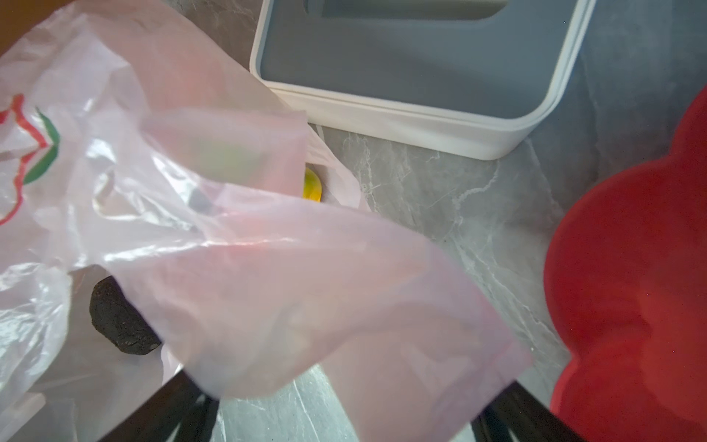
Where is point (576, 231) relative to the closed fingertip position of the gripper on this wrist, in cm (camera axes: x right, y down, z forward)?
(10.7, -4.3, 1.9)

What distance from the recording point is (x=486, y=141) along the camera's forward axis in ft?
0.436

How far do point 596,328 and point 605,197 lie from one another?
64 millimetres

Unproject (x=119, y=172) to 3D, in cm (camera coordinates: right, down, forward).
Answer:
(-5.6, -1.0, 6.1)

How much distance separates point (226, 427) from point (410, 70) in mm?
327

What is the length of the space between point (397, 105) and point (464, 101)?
1.29 inches

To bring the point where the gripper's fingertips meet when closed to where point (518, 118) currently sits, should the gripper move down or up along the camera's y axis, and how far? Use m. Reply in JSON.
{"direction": "up", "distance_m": 0.091}

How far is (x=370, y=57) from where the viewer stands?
0.139m

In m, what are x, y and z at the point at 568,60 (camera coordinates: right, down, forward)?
(0.096, -0.062, 0.106)

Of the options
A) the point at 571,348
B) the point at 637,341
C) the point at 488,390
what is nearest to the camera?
the point at 488,390

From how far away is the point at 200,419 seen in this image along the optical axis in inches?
3.05

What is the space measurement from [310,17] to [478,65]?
105 mm

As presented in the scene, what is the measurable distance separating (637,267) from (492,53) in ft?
0.430

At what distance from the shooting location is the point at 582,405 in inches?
4.57

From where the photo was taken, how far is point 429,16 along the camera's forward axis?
0.422 feet

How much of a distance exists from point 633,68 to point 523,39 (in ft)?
0.302

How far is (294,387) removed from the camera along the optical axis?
21.7 cm

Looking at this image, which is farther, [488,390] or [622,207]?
[622,207]

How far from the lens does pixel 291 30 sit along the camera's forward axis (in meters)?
0.160

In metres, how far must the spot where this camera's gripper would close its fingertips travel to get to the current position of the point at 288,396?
0.167

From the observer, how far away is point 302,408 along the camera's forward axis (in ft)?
0.701

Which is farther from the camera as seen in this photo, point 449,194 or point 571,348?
point 449,194

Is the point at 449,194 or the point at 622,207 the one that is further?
the point at 449,194

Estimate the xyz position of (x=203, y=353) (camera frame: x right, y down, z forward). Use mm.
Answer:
(-37, 34, 65)

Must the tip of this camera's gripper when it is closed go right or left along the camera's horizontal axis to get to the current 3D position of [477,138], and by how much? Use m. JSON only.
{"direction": "right", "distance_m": 0.071}

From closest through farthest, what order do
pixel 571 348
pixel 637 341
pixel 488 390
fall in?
pixel 488 390 → pixel 571 348 → pixel 637 341

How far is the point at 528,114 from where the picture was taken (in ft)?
0.363
